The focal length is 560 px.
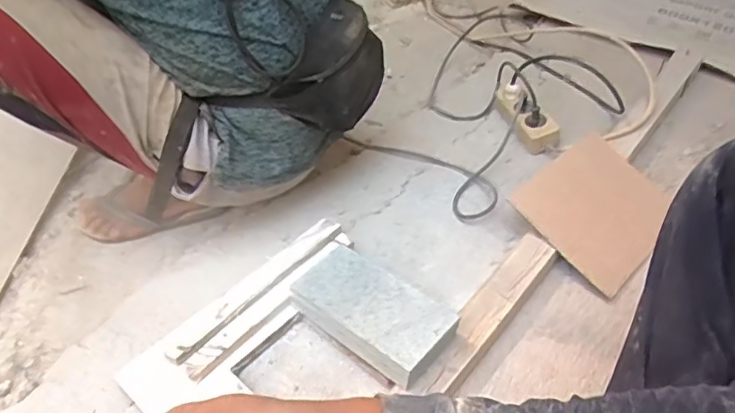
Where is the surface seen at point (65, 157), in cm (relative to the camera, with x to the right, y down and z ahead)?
(-56.6, -9.2, 106.0)

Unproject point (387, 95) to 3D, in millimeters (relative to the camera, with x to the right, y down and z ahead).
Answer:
(45, -248, 1268)

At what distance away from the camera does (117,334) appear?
2.575 feet

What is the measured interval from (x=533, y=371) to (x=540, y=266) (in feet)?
0.492

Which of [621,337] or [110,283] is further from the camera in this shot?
[110,283]

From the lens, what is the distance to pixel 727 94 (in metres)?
1.187

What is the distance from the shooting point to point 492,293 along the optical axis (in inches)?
29.85

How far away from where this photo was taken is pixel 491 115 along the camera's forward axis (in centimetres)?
110.2

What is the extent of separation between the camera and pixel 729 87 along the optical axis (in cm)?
121.2

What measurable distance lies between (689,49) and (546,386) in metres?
0.914

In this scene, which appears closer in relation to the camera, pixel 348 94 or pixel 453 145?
pixel 348 94

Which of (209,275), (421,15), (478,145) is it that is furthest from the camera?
(421,15)

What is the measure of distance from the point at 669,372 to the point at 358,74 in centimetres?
56.9

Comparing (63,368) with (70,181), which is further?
(70,181)

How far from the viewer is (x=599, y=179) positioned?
895 mm

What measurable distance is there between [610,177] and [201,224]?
67.6 centimetres

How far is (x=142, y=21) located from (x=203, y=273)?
1.179 ft

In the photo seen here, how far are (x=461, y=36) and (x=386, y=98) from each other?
0.302 m

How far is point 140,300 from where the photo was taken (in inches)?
31.99

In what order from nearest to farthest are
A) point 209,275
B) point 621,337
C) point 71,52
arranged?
1. point 71,52
2. point 621,337
3. point 209,275

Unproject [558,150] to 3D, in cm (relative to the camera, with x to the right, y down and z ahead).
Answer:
(34.4, -10.1, 101.5)

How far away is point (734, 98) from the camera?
1.183m

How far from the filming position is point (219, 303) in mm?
750
